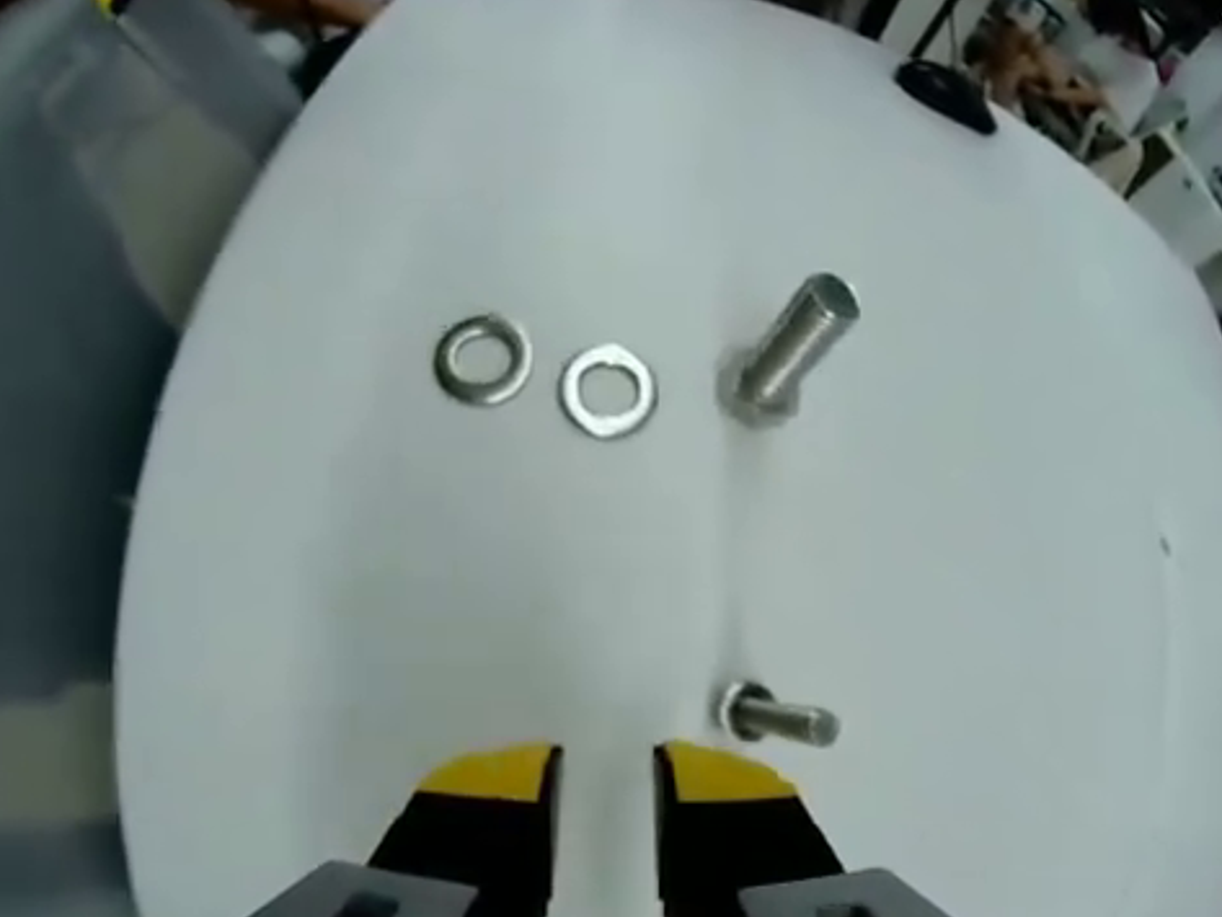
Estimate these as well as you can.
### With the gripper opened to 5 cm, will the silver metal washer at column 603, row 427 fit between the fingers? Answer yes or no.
yes

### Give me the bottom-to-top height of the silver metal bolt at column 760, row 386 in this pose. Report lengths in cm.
I'd say 6.6 cm.

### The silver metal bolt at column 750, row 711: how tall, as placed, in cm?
It stands 6.2 cm high.

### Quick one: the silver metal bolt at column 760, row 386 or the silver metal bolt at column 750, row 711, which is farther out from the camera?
That would be the silver metal bolt at column 760, row 386.

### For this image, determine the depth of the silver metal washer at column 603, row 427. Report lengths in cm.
Approximately 18.7 cm.

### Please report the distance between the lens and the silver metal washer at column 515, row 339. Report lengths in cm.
Somewhere near 19.2 cm.

